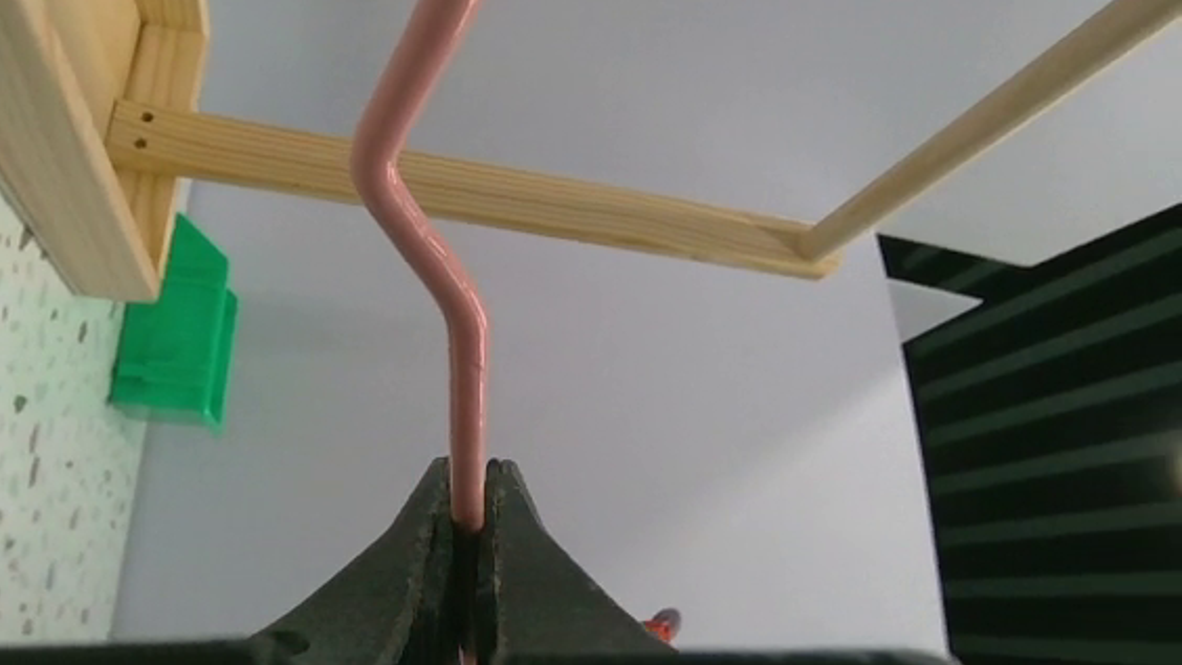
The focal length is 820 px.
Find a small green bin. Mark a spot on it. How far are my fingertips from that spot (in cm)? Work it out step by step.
Where the fingertips would meet: pixel (479, 471), depth ≈ 14.8 cm
Small green bin: pixel (172, 355), depth ≈ 69.0 cm
Ahead = object depth − fingertip depth = 69.0 − 14.8 = 54.2 cm
Right of the fingertips ≈ -29.0 cm
Down from the fingertips ≈ -0.8 cm
Straight-line distance = √(ahead² + right² + down²) = √(54.2² + (-29.0)² + (-0.8)²) = 61.5 cm
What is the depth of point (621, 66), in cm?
82.6
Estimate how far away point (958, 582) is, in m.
2.516
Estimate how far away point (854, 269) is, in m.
1.117
